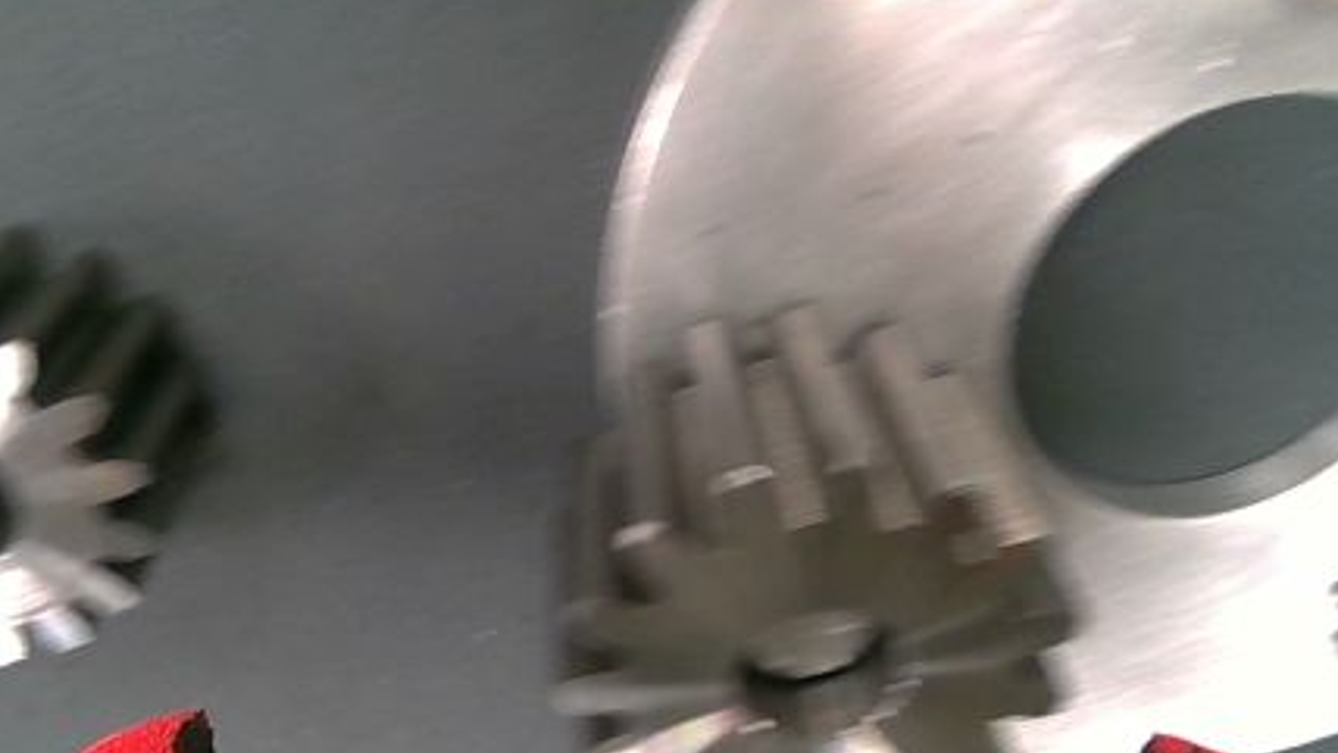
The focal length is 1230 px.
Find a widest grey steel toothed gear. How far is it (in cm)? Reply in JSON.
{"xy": [814, 613], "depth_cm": 11.1}
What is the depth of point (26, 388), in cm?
11.7
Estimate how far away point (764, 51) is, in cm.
11.5
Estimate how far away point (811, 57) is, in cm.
11.5
